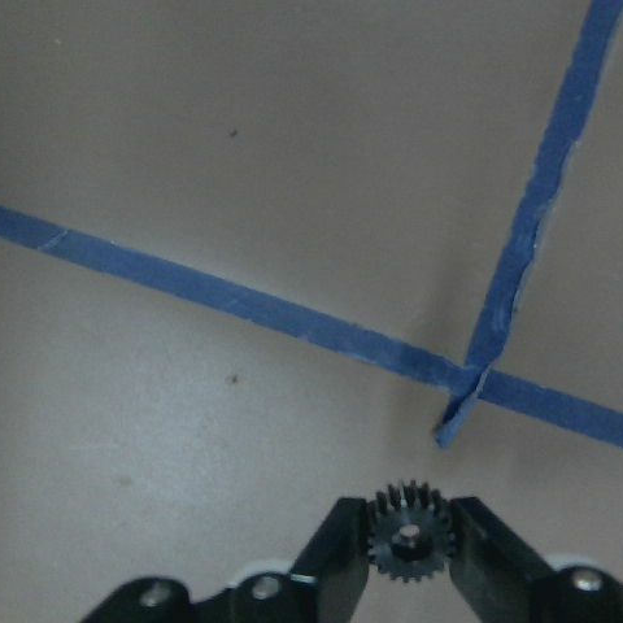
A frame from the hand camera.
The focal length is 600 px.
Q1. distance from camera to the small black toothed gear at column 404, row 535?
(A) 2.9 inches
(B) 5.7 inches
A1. (B)

